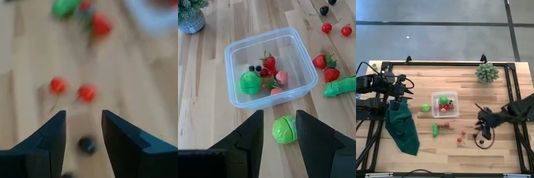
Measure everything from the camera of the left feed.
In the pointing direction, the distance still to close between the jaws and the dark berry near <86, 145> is 7.1 cm.
